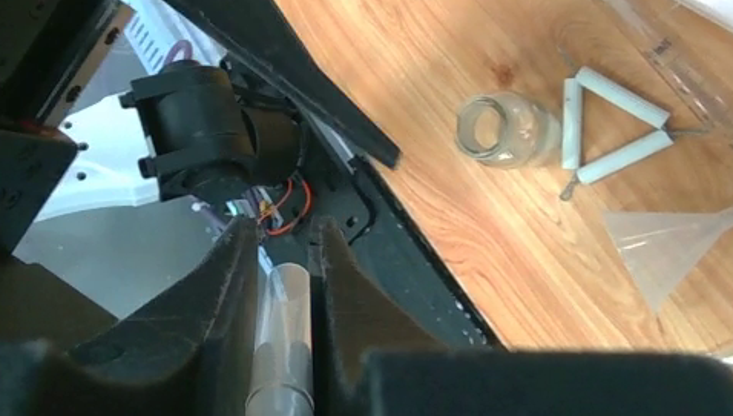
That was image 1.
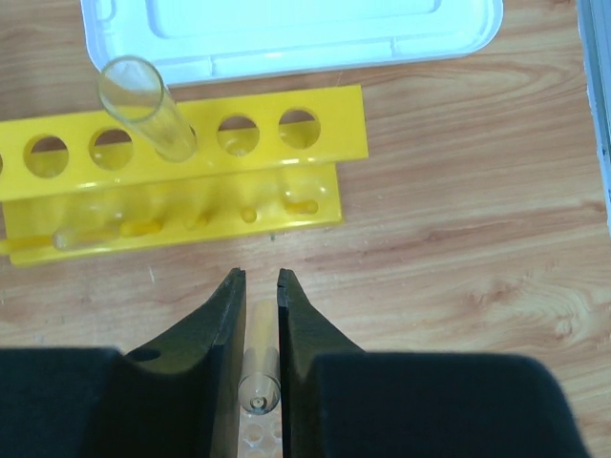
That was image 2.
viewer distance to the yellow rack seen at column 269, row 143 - 20.8 cm
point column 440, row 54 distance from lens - 30.9 cm
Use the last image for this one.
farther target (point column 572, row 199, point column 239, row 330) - Point column 572, row 199
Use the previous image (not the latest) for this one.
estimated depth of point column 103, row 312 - 18.7 cm
